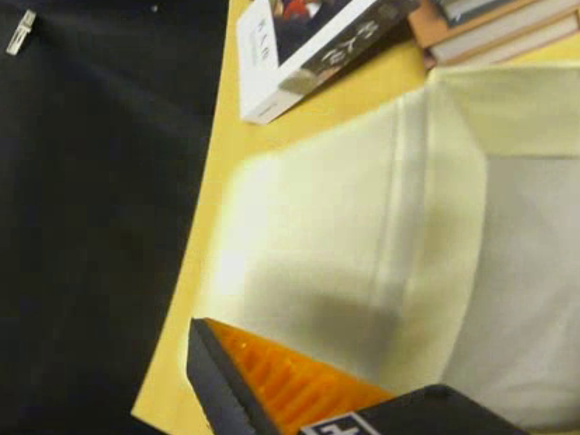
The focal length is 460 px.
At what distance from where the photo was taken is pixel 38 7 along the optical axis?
0.775 meters

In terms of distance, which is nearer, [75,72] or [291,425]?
[291,425]

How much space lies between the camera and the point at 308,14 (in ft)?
1.550

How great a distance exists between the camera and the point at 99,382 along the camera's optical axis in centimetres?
90.4

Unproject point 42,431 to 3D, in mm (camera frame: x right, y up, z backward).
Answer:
(-449, -554, -795)

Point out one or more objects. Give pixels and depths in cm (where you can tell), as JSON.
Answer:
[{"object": "yellow table", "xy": [233, 98]}, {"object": "white book", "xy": [318, 7], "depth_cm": 45.5}, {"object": "cream fabric storage box", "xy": [472, 237]}]

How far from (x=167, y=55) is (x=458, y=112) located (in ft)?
2.784

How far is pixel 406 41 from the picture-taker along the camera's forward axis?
0.463 m

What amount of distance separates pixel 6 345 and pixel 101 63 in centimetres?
74.3

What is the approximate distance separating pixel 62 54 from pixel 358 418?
1007mm

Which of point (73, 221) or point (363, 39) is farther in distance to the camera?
point (73, 221)

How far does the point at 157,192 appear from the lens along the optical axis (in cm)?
102.9

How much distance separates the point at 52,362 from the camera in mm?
820

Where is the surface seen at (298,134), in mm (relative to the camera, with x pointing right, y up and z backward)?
(13, 113, -558)

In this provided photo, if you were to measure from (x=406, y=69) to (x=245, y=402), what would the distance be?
0.438 m

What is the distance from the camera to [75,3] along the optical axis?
2.588 ft

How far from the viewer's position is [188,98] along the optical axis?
42.38 inches
